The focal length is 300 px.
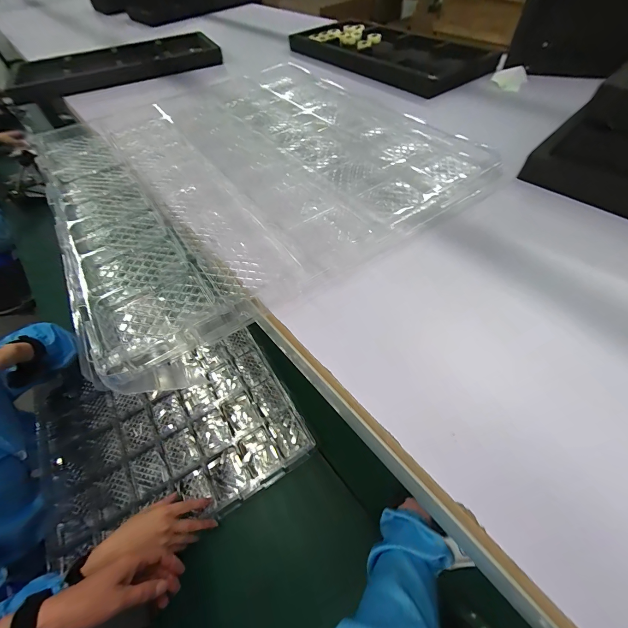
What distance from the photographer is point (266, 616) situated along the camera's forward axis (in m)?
0.50

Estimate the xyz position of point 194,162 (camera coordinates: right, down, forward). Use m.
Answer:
(-0.172, -0.218, 0.425)

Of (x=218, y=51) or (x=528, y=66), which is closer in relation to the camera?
(x=528, y=66)

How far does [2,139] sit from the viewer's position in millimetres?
1438

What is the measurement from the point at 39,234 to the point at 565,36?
195.8cm

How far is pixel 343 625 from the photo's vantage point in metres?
0.31

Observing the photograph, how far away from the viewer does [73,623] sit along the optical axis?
0.32 metres

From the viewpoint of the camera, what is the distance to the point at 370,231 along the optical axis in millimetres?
339

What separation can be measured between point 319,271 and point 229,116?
42.7 centimetres

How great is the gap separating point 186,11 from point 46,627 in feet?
5.17

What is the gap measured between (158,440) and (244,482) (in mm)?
217

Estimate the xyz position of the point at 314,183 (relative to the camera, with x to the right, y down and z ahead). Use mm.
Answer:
(0, -170, 385)

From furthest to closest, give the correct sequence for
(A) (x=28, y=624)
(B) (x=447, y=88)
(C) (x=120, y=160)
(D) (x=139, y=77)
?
(D) (x=139, y=77) > (B) (x=447, y=88) > (C) (x=120, y=160) > (A) (x=28, y=624)

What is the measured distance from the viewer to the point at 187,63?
2.397 feet

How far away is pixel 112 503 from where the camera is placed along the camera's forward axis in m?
0.59

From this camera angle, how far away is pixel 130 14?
44.93 inches

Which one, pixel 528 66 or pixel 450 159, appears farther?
pixel 528 66

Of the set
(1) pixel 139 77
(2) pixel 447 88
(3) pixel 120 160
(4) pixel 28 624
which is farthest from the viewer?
(1) pixel 139 77

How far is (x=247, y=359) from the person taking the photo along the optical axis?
74.9cm

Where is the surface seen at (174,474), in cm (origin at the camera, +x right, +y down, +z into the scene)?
(-28.9, 33.3, 61.5)

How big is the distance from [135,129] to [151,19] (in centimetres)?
95.3

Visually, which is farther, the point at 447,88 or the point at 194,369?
the point at 194,369

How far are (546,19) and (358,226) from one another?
645 mm
